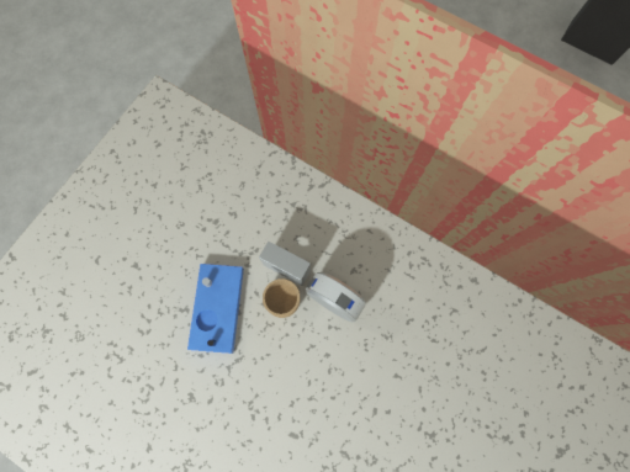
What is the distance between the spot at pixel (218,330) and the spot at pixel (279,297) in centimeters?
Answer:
10.1cm
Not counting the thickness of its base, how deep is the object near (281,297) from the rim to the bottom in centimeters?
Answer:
3.0cm
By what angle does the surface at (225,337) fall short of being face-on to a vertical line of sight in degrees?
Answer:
0°
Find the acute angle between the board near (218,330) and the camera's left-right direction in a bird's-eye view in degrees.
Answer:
85°
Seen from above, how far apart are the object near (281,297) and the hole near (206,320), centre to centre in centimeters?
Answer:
11.5cm
